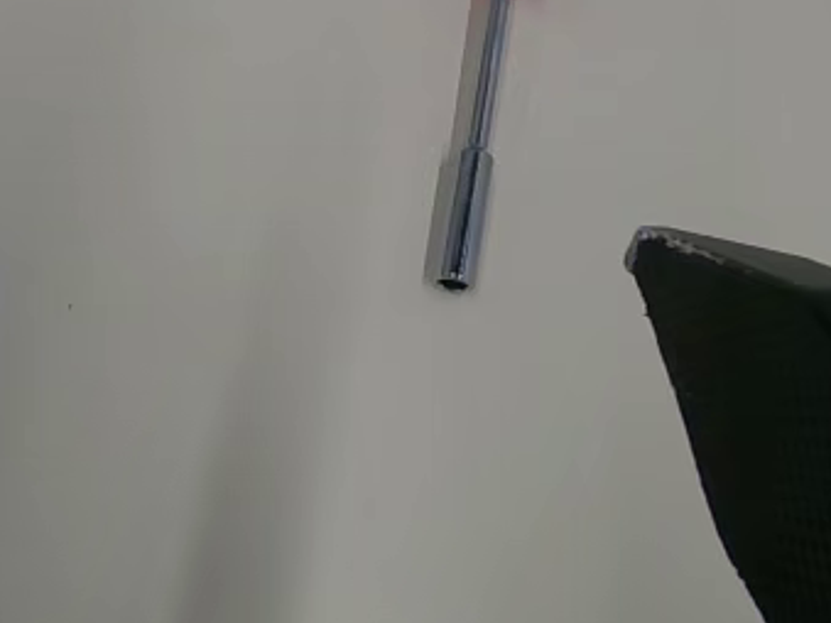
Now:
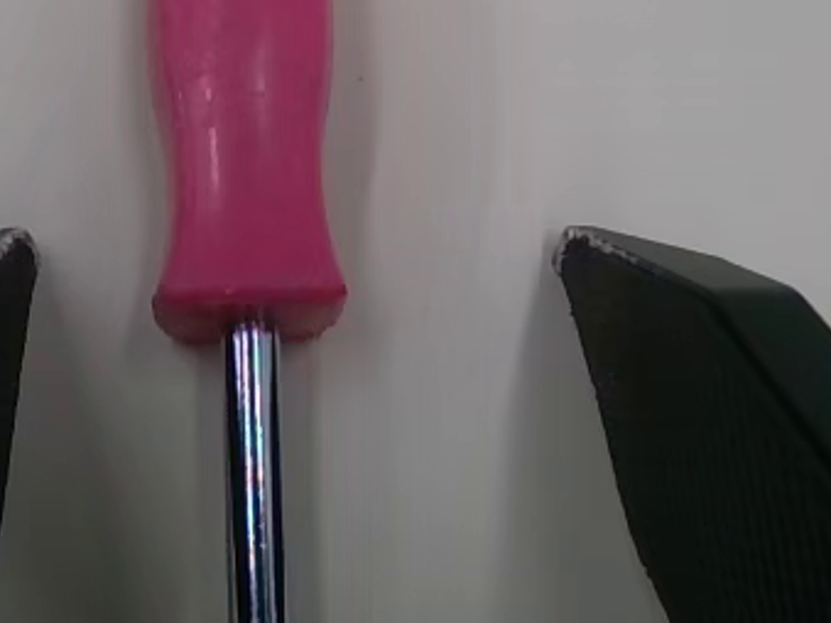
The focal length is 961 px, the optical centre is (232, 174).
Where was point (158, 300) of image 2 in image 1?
moved
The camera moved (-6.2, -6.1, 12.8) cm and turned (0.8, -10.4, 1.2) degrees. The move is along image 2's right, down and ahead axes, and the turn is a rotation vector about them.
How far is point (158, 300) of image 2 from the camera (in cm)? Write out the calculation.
Same point in image 1: it moved, so can't triangulate
Depth ≈ 9.0 cm
